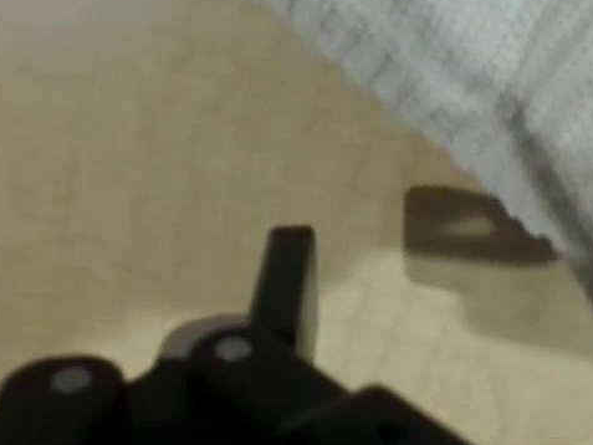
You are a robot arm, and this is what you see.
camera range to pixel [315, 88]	0.179 metres.
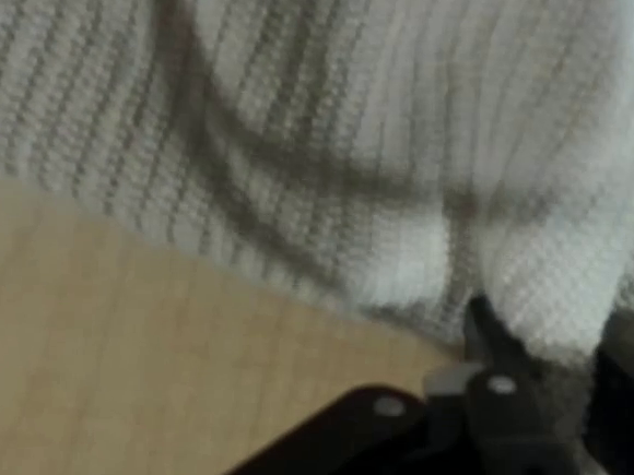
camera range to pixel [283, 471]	0.105 metres.
